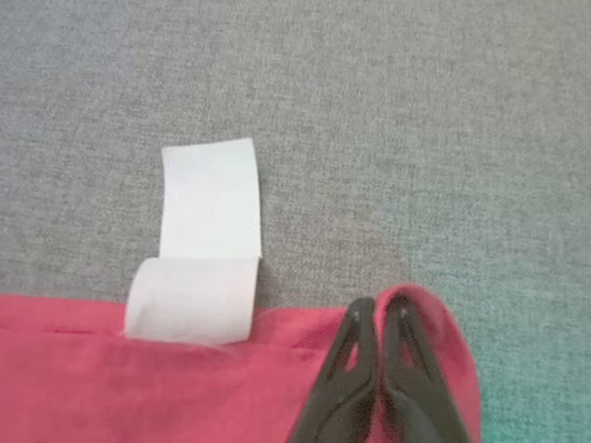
What's the range from the camera to the point at (234, 274)?
A. 10.9 inches B. 7.0 inches C. 4.4 inches D. 2.8 inches
Answer: C. 4.4 inches
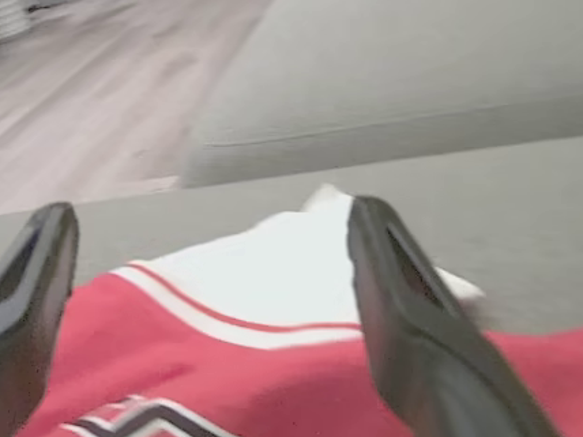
What's the range from the camera to the garment near (217, 387)?
A. 3.3 inches B. 12.7 inches C. 8.1 inches D. 5.2 inches
Answer: C. 8.1 inches
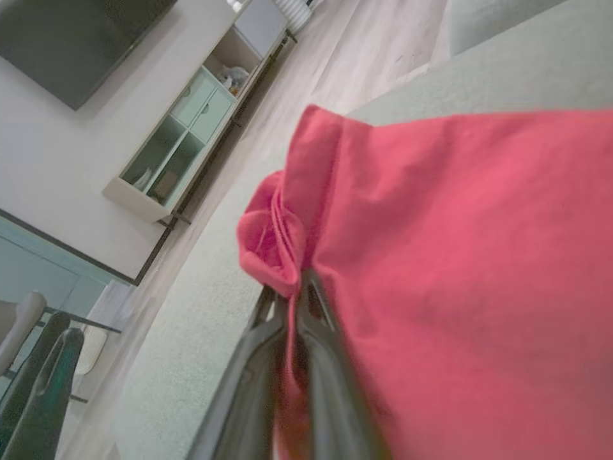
What's the range from the camera to the point at (318, 58)?
A. 80.5 inches B. 40.7 inches
Answer: A. 80.5 inches
